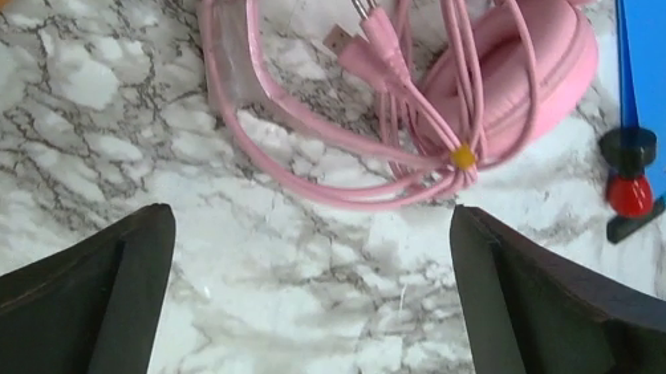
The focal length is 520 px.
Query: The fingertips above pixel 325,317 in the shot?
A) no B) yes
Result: B) yes
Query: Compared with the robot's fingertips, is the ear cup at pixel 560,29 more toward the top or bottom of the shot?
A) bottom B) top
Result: B) top
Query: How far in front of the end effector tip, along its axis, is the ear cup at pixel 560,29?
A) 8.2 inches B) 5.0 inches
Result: B) 5.0 inches
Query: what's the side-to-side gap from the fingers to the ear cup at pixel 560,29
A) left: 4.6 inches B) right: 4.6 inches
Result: B) right: 4.6 inches
